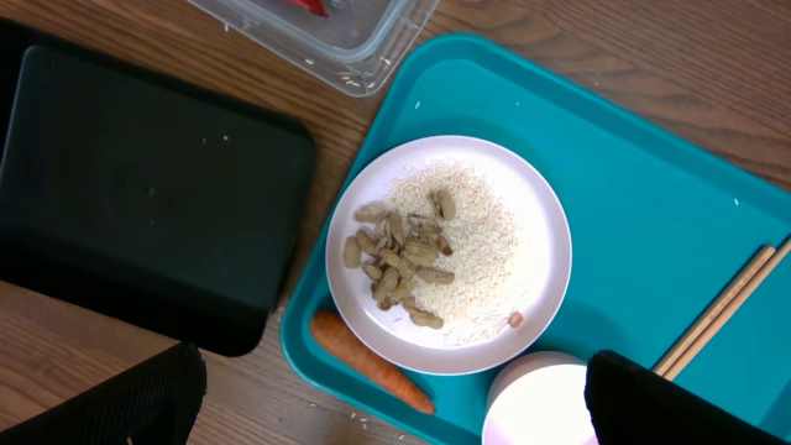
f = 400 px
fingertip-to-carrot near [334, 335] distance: 22.9 centimeters
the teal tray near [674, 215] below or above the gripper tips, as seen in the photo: above
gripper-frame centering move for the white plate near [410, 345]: right by 1.2 centimeters, down by 16.3 centimeters
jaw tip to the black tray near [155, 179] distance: 30.9 centimeters
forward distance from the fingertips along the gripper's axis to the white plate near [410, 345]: 18.2 centimeters
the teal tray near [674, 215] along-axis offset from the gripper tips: 21.4 centimeters
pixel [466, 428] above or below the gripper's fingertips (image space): below
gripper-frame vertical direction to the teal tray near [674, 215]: down
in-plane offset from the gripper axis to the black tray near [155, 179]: left by 19.6 centimeters, down by 3.8 centimeters
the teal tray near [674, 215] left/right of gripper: right
